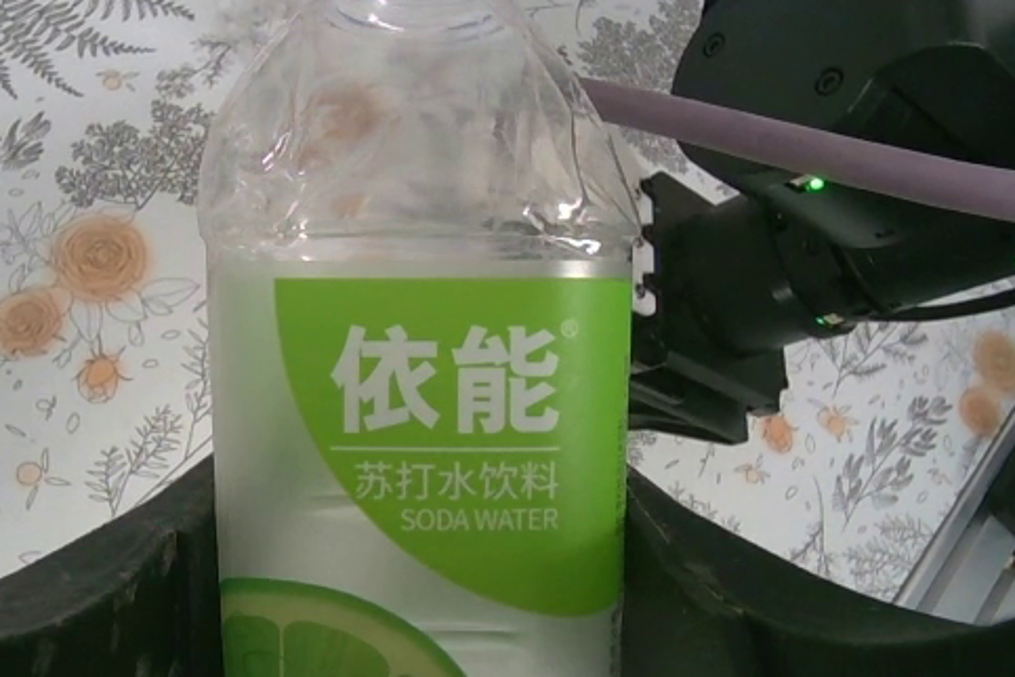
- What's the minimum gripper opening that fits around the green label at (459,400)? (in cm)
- About 4 cm across.
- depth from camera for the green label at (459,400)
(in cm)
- 9 cm from the camera.
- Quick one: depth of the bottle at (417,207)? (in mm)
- It's roughly 95 mm from the lens.
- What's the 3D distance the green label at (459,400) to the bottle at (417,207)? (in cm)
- Roughly 2 cm in a straight line.
